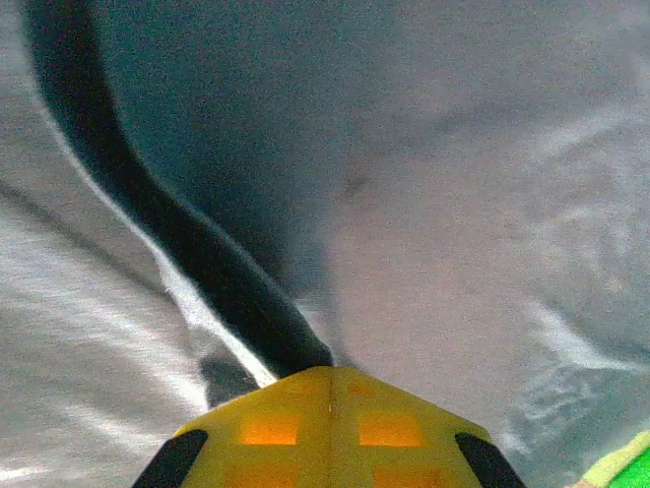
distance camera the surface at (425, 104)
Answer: 11.9 centimeters
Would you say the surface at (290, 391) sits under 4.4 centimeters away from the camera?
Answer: no
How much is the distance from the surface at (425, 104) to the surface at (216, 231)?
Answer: 7.3 centimeters
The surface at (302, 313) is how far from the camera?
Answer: 14.3 centimeters
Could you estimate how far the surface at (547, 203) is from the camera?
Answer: 16.6 centimeters
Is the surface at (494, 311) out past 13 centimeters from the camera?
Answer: yes
